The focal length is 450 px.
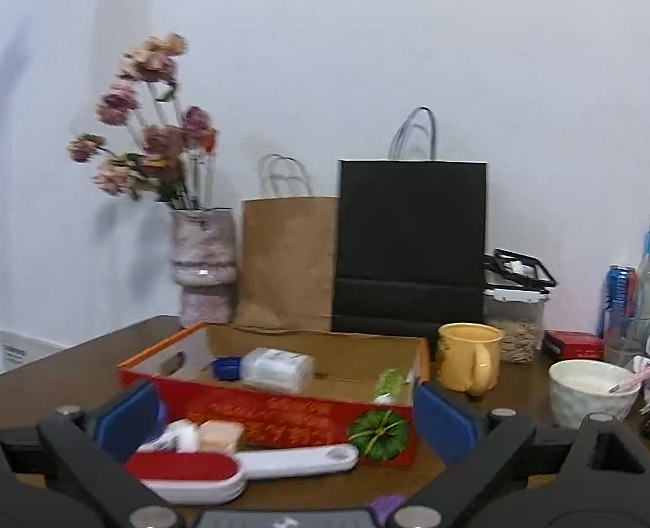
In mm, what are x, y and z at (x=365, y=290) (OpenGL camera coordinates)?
(68, -43, -748)

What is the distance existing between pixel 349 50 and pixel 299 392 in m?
0.640

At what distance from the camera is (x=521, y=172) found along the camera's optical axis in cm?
75.0

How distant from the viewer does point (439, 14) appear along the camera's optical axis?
751 mm

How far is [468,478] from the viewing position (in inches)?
2.63

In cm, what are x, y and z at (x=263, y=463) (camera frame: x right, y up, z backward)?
(-5.2, -17.6, -36.8)

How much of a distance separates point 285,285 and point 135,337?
11.96 inches

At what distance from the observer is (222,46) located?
0.887 meters

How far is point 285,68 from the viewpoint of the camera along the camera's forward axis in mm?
853

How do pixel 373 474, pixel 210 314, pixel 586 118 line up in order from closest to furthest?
pixel 373 474 < pixel 586 118 < pixel 210 314

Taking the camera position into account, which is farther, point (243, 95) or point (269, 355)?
point (243, 95)

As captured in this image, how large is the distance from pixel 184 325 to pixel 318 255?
0.313 m

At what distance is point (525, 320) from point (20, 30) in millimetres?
1624

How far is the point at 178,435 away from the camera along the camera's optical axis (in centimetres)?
39.0

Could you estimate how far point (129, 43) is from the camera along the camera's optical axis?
3.142 ft

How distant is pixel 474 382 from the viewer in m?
0.540

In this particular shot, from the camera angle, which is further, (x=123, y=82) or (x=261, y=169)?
(x=261, y=169)

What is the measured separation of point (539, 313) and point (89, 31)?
1266mm

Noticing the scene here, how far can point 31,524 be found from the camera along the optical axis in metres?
0.044

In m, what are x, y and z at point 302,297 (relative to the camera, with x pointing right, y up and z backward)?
(-0.040, -0.061, -0.811)

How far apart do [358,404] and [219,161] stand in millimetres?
678

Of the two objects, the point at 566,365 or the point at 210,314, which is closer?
the point at 566,365

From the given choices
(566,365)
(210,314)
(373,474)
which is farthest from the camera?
(210,314)
